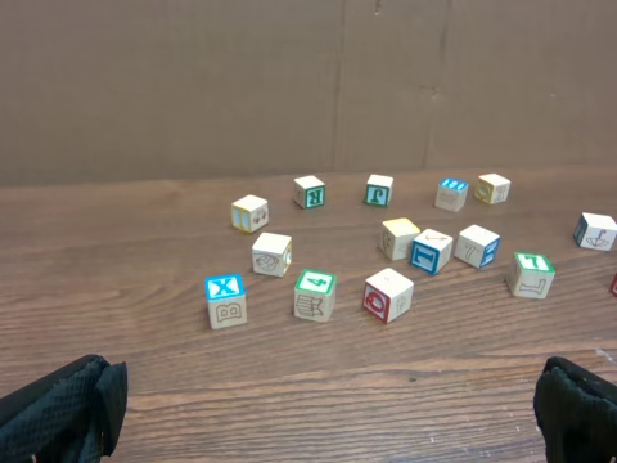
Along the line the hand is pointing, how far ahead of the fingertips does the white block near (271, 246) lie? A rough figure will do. Estimated 283 millimeters.
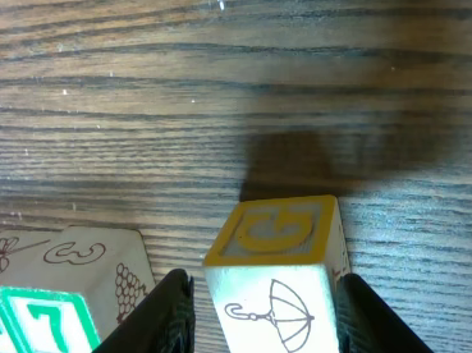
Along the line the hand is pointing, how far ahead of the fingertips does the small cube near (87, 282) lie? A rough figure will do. Estimated 18 millimeters.
